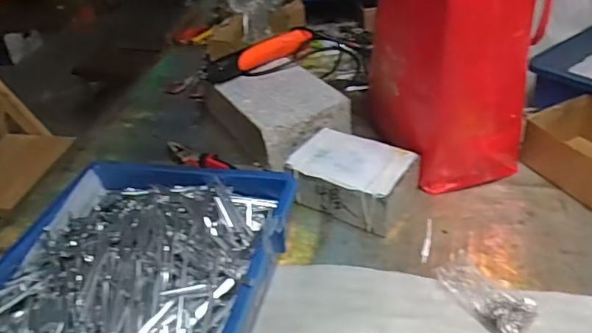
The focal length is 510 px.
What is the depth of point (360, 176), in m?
0.642
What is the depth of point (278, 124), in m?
0.758
